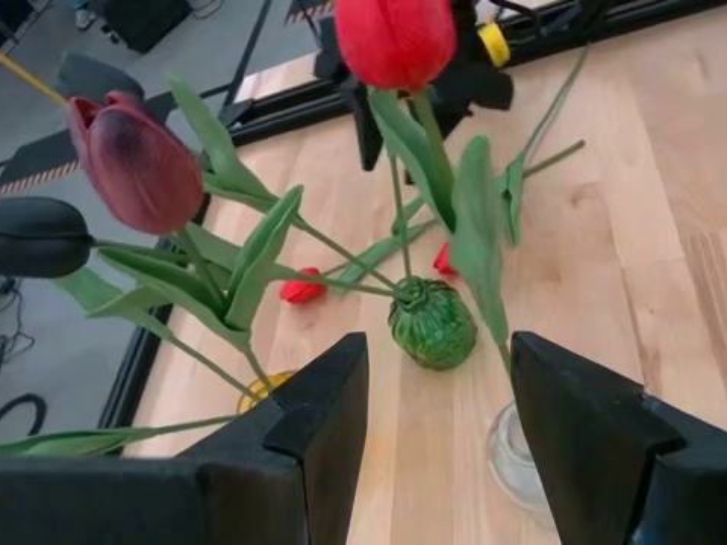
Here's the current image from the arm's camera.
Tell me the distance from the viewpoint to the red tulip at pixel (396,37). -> The camera is 14 centimeters from the red tulip at pixel (396,37).
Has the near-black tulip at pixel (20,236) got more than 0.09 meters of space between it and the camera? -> yes
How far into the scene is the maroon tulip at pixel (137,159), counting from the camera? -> 15 centimeters or so.
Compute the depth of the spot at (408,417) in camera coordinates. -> Somewhere near 40 centimeters.
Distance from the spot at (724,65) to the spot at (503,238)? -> About 27 centimeters.
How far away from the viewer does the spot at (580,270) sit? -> It's roughly 41 centimeters from the lens.
